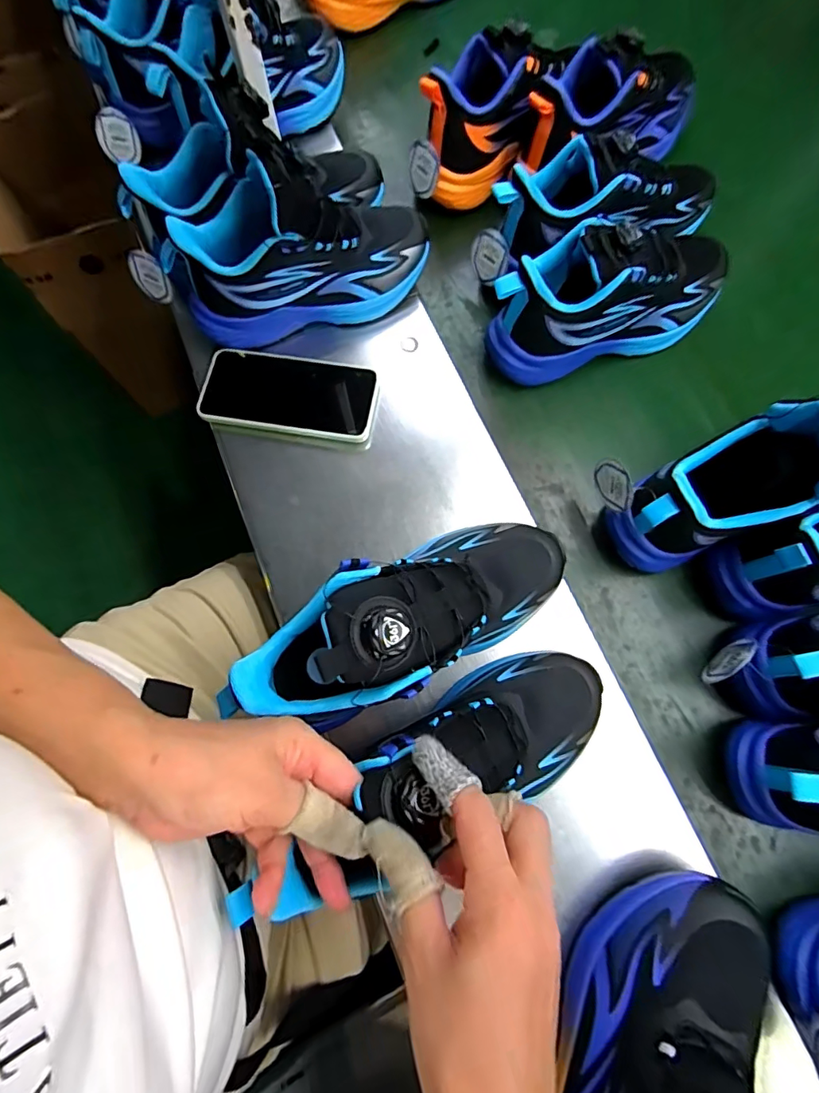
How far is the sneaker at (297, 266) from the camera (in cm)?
44.7
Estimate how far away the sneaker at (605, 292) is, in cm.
46.4
